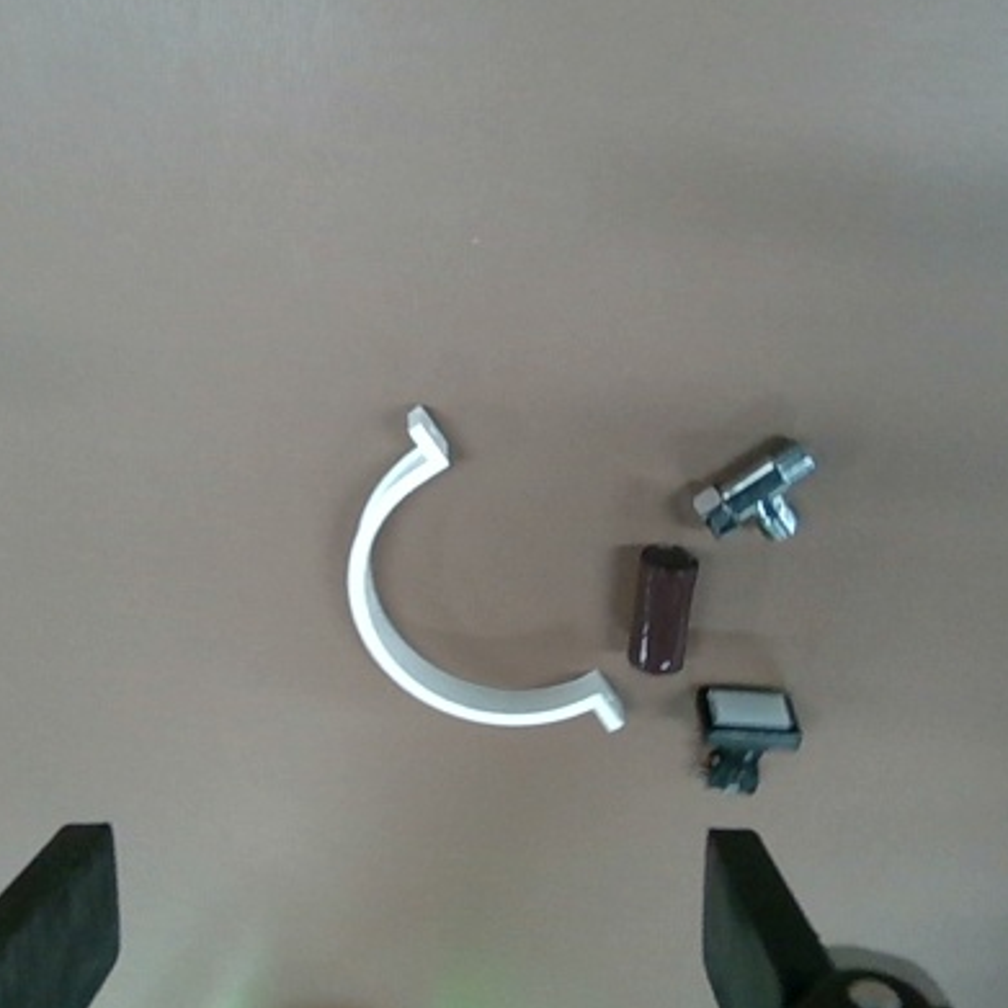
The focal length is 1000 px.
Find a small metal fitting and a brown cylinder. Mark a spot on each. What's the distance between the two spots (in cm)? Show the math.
Small metal fitting: pixel (748, 496), depth ≈ 48.1 cm
Brown cylinder: pixel (666, 571), depth ≈ 49.1 cm
Difference in the image plane ≈ 5.3 cm
Depth difference = 49.1 − 48.1 = 1.0 cm
Straight-line distance = √(difference in the image plane² + depth difference²) = √(5.3² + 1.0²) = 5.4 cm
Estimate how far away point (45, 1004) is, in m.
0.13
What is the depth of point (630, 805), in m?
0.58
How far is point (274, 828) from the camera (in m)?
0.60
